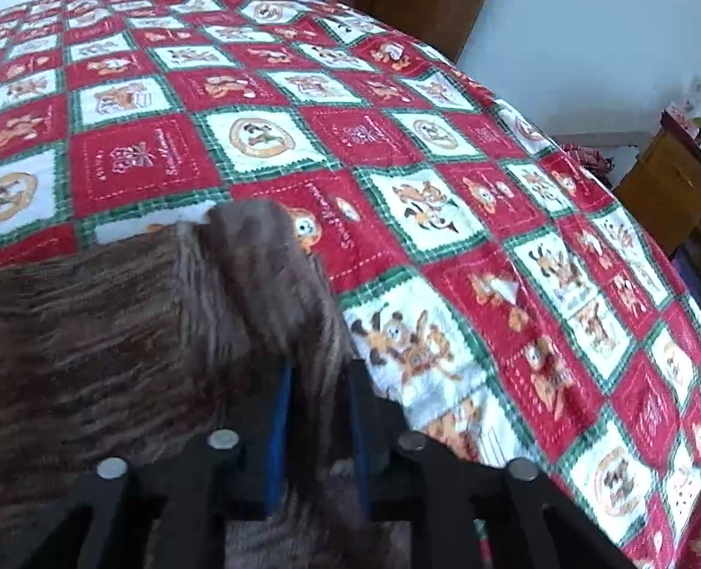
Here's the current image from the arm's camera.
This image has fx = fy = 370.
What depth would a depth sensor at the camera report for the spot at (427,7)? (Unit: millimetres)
1784 mm

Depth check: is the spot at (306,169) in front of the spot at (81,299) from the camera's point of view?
no

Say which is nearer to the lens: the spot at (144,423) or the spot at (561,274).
the spot at (144,423)

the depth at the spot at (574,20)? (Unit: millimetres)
1275 mm

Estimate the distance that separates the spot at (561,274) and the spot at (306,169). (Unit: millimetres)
227 mm

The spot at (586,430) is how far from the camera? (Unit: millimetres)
189 mm

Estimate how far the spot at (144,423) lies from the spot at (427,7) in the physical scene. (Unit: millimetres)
2513 mm

